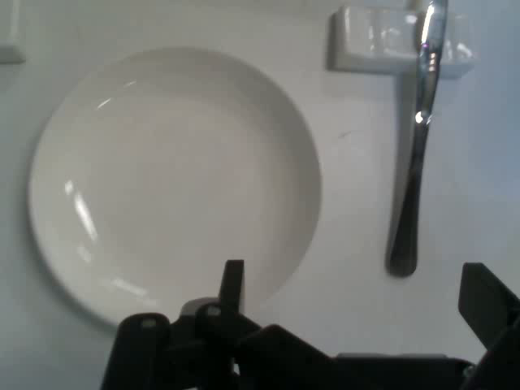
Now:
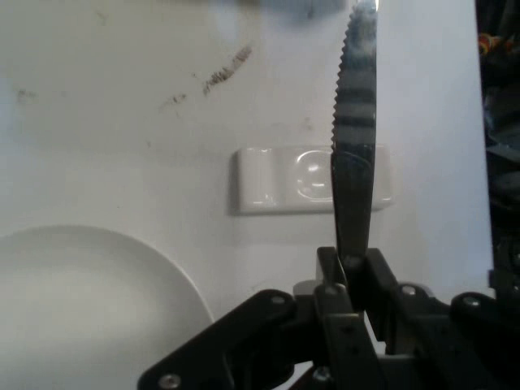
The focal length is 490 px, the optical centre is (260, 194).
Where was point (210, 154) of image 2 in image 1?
[311, 13]
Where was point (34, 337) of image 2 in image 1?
[155, 151]
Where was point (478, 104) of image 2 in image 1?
out of view
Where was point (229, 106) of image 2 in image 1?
out of view
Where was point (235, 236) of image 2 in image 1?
[329, 87]
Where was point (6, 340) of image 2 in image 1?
[131, 150]
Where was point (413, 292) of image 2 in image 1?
on the gripper
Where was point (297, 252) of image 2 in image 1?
[383, 107]
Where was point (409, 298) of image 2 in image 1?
on the gripper
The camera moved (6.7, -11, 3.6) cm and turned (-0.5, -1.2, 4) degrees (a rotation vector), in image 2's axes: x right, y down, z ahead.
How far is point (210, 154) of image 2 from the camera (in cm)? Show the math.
In image 1: (311, 13)
Lens distortion: small
Without the rotation = (311, 13) rotated by (0.5, 1.2, -4) degrees = (309, 4)
Parallax in y = 4 − 154 = -150 px
Pixels from centre = 4 − 194 = -190 px
Depth = (focal length × move down − pixels from centre × move ahead) / parallax = (490 × (-11) − (-190) × 3.6) / (-150) = (-5390 − (-684)) / (-150) = -4706 / (-150) = 31.4 cm
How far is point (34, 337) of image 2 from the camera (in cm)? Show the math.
In image 1: (155, 151)
Lens distortion: small
Without the rotation = (155, 151) rotated by (0.5, 1.2, -4) degrees = (163, 154)
Parallax in y = 154 − 337 = -183 px
Pixels from centre = 154 − 194 = -40 px
Depth = (focal length × move down − pixels from centre × move ahead) / parallax = (490 × (-11) − (-40) × 3.6) / (-183) = (-5390 − (-144)) / (-183) = -5246 / (-183) = 28.7 cm
